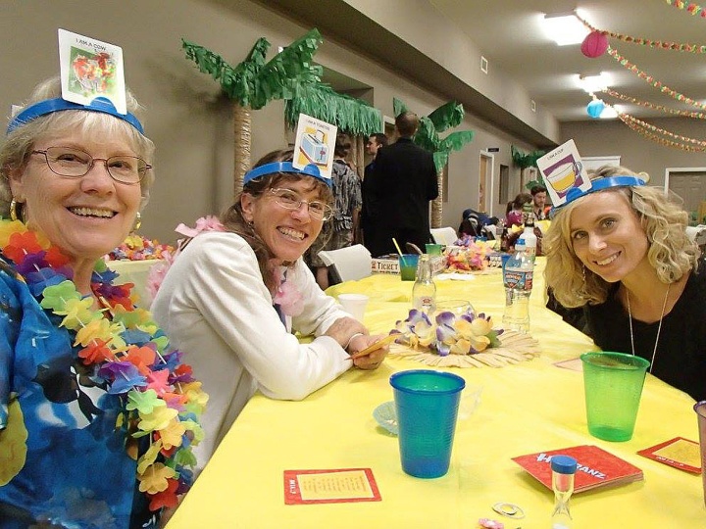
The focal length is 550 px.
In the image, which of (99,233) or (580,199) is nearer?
(99,233)

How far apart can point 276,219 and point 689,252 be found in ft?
3.68

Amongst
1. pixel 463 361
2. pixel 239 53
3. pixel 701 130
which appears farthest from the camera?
pixel 701 130

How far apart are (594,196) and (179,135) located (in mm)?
2817

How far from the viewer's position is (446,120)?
6.87 m

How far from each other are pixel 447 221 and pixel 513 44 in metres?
2.71

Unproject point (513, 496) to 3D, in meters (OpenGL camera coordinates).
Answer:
(0.22, -0.31, -0.74)

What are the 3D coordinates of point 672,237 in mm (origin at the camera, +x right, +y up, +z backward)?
(845, 71, -1451)

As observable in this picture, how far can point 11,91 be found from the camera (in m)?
2.57

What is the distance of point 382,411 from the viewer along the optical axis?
3.29 feet

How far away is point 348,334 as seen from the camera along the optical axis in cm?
145

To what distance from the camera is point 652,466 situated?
2.73ft

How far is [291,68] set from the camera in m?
3.53

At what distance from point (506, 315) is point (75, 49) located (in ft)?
4.65

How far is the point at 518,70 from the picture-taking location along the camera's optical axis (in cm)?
851

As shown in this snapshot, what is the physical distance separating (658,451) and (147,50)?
3.33m

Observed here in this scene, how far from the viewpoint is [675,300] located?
4.88 ft

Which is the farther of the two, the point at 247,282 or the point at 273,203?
the point at 273,203

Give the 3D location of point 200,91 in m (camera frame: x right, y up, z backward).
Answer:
(-1.03, 1.17, -3.70)

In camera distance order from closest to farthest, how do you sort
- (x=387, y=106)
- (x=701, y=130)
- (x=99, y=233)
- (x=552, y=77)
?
1. (x=99, y=233)
2. (x=387, y=106)
3. (x=552, y=77)
4. (x=701, y=130)

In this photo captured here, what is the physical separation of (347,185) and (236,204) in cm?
306

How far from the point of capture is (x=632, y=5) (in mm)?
5656

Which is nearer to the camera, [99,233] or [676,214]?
[99,233]
